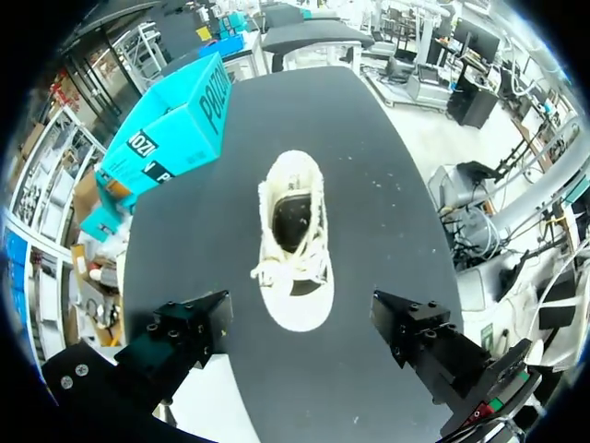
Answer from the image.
Look at the shoe: is the shoebox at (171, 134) to its left or its right in the photo?
Left.

Determine whether the shoebox is down or up from the shoe in the image.
Up.

Does the shoe measure wider than 5 centimetres?
Yes.

